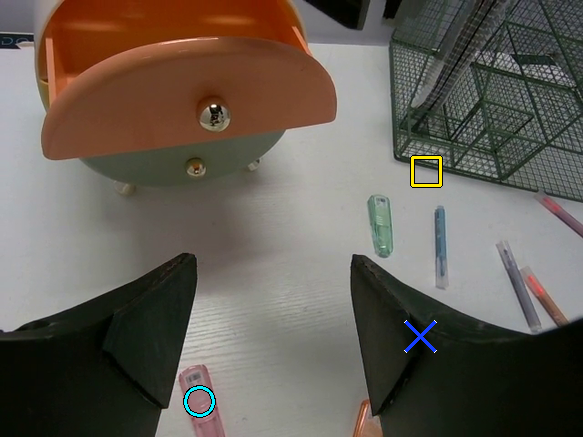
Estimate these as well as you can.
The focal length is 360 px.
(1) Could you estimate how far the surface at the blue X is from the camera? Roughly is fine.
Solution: It's about 7 centimetres away.
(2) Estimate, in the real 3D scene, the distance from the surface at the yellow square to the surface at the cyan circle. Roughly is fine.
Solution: About 43 centimetres apart.
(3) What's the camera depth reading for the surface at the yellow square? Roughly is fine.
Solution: I'd estimate 53 centimetres.
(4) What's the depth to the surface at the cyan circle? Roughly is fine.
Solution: Depth: 32 centimetres.
